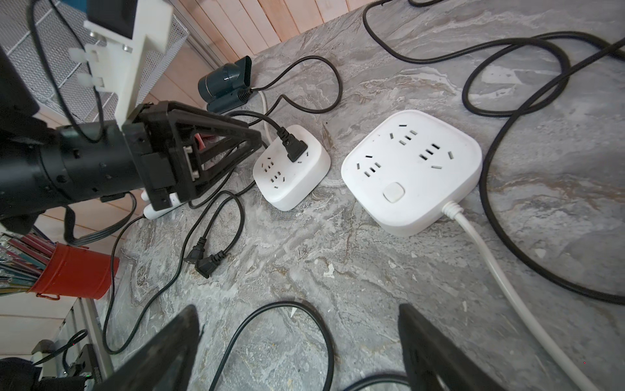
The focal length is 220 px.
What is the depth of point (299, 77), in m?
0.431
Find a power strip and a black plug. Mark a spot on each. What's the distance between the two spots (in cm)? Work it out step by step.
Power strip: pixel (287, 180), depth ≈ 27.4 cm
Black plug: pixel (196, 254), depth ≈ 33.7 cm
Offset across the image ≈ 17.7 cm
Depth offset = 33.7 - 27.4 = 6.3 cm
Distance = sqrt(offset across the image^2 + depth offset^2) = sqrt(17.7^2 + 6.3^2) = 18.8 cm
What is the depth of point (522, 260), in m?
0.149
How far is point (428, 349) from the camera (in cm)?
7.3
